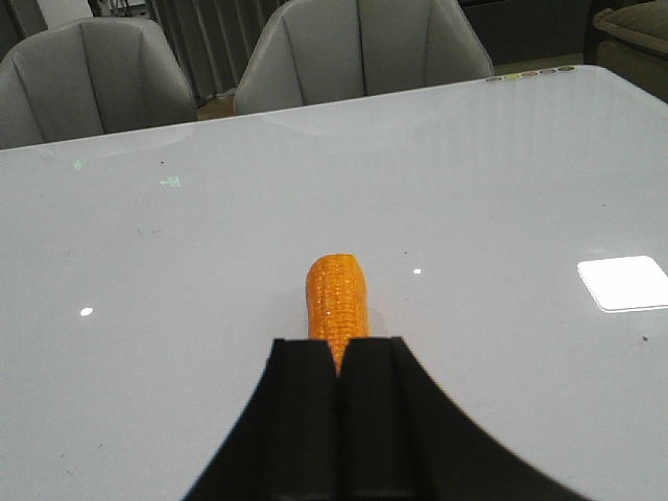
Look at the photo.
(1) The point at (547, 75) vs the corn seen at (337, 299): how much deeper into the scene is the first? [inches] Round it.
Solution: 19 in
(2) The point at (273, 50) vs the point at (141, 426): how much deeper into the scene is the first? [inches] Round it.
Solution: 26 in
(3) How far away does the point at (592, 329) sit from the point where this was shot? [inches] Round it.
Solution: 13 in
(4) From where this photo was taken, how far away is the point at (640, 304)? [inches] Round it.
Solution: 14 in
(5) How far away from the viewer does the point at (287, 383) sit? [inches] Round it.
Solution: 4 in
